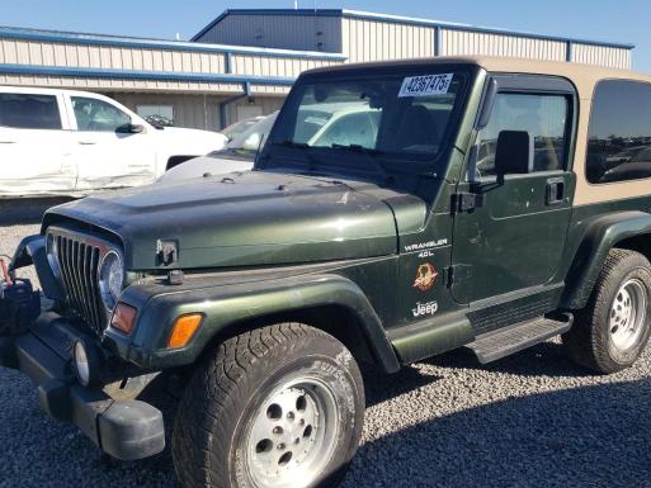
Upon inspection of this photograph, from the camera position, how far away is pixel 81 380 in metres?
2.77

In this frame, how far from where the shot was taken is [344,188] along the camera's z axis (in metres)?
3.41

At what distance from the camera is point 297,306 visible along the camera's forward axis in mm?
2708

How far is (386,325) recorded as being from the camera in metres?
3.23

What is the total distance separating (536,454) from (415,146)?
179 centimetres

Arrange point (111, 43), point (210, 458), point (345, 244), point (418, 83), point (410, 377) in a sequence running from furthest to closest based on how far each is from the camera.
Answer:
point (111, 43), point (410, 377), point (418, 83), point (345, 244), point (210, 458)

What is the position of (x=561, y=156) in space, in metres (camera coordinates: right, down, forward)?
(1.48, -0.55, 4.06)

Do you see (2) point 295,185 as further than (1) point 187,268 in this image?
Yes

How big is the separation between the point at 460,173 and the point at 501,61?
0.79m

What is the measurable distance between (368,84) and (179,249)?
1.82 m

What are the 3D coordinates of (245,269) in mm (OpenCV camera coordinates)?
(-346, 111, 2832)

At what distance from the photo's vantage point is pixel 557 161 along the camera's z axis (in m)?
4.03

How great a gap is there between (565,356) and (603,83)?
6.39ft

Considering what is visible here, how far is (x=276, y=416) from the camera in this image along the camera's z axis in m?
2.85

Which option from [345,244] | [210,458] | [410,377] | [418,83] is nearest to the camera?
[210,458]

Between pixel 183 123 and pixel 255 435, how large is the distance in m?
15.4

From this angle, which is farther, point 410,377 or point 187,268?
point 410,377

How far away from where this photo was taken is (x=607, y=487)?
3.12m

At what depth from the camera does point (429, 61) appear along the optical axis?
12.3ft

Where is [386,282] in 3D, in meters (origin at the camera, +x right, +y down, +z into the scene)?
(0.30, 0.19, 3.18)

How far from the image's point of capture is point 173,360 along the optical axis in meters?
2.44

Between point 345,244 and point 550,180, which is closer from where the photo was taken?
point 345,244

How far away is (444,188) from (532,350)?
89.3 inches
